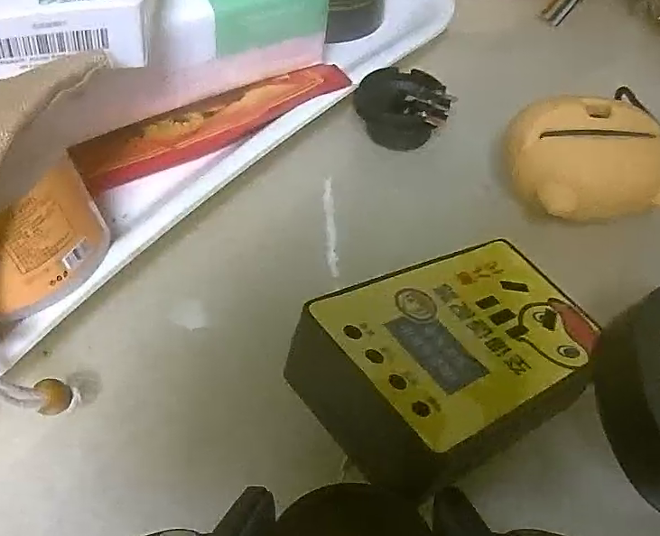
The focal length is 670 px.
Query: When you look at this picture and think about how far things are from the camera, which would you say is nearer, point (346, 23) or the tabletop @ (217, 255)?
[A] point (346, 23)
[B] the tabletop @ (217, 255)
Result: [B] the tabletop @ (217, 255)
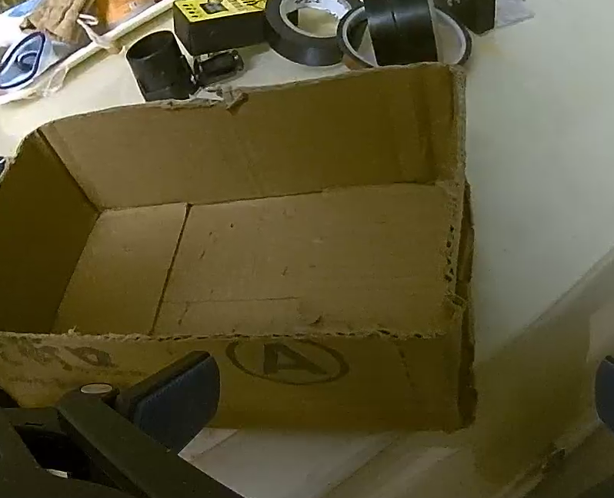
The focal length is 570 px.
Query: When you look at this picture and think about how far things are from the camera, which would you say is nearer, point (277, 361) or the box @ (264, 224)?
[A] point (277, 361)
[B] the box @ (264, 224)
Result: [A] point (277, 361)
